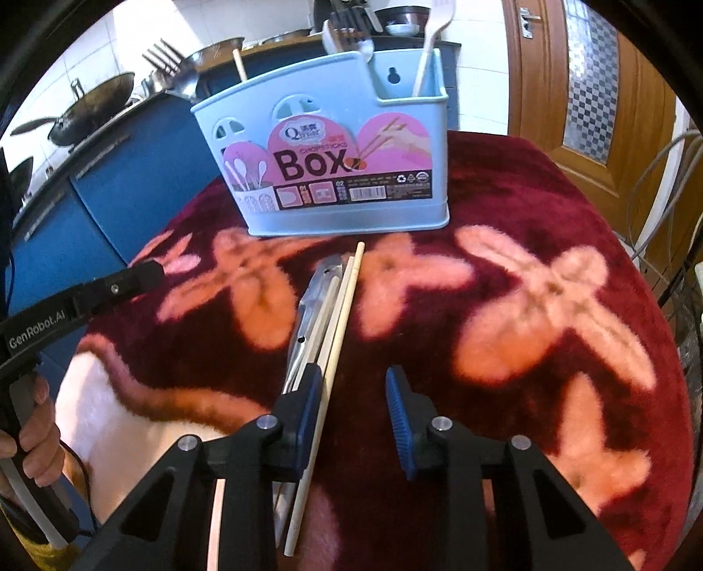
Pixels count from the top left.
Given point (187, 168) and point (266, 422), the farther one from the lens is point (187, 168).
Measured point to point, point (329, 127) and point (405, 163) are 5.7 cm apart.
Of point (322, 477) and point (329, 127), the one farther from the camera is point (329, 127).
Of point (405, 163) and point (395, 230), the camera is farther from point (395, 230).
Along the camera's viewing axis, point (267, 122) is 14.7 cm out.
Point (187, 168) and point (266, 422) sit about 66.7 cm from each other.
